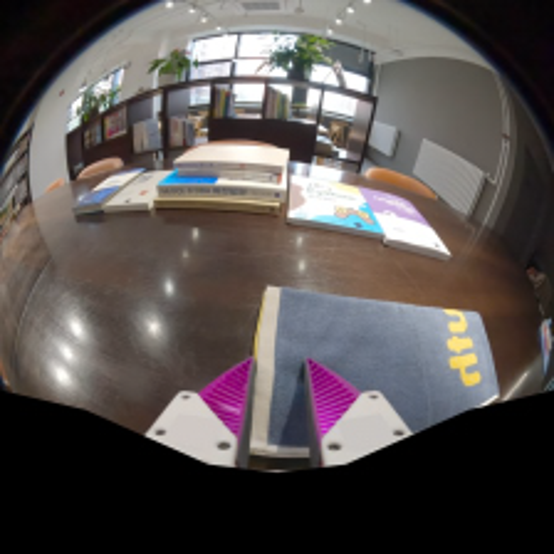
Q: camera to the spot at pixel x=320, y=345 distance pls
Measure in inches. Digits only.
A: 8.0
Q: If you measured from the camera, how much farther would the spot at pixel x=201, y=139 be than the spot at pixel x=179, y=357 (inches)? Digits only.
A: 50.9
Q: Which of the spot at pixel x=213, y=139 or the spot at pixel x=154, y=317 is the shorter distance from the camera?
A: spot at pixel x=154, y=317
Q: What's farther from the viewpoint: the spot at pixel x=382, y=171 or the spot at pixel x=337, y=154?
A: spot at pixel x=337, y=154
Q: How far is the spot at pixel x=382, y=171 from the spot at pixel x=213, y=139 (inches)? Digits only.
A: 45.4
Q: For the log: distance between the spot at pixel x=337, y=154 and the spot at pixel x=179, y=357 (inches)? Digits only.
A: 65.1
